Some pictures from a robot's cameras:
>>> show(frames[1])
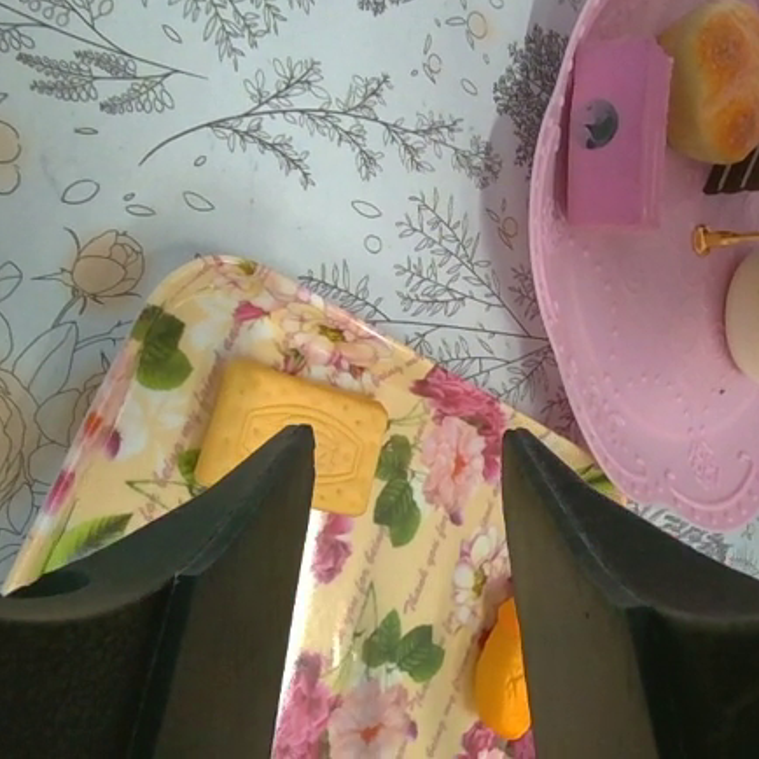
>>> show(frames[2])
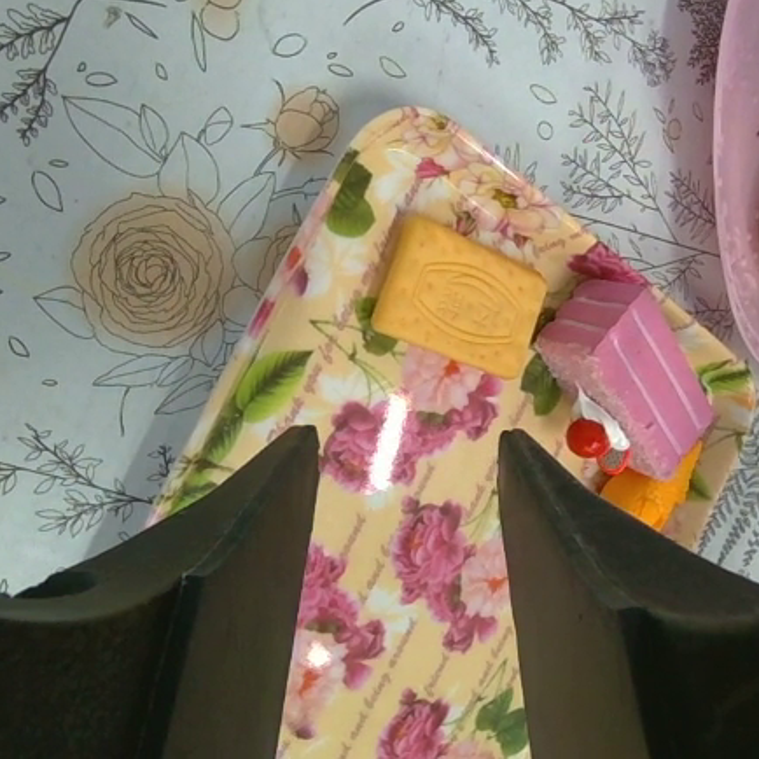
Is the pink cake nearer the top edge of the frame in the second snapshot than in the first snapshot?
No
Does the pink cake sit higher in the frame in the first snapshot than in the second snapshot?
Yes
